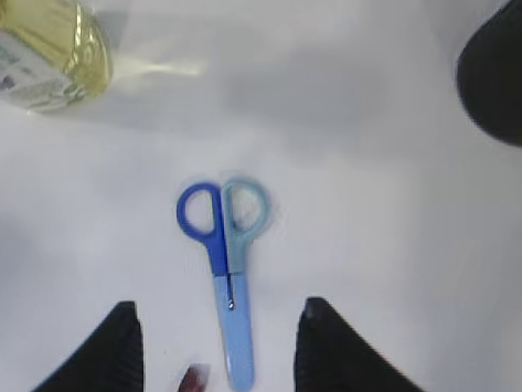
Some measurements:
<question>The scissors near 228,277 is to the right of the end effector, true?</question>
<answer>yes</answer>
<question>How much more must the gripper move forward for its fingers to be level with the scissors near 228,277?</question>
<answer>about 16.3 centimetres</answer>
